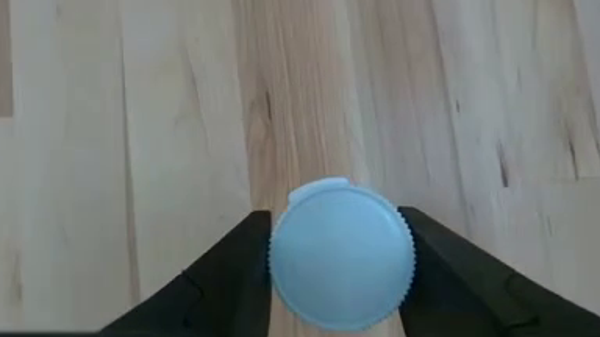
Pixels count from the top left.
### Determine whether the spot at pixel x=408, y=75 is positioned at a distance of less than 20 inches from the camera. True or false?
true

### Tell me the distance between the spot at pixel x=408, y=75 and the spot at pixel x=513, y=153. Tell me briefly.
They're about 1.9 inches apart.

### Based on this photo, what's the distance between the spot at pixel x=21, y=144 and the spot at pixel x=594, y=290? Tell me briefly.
I'd say 8.6 inches.

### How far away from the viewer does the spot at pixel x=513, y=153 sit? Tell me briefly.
It's roughly 7.5 inches from the lens.

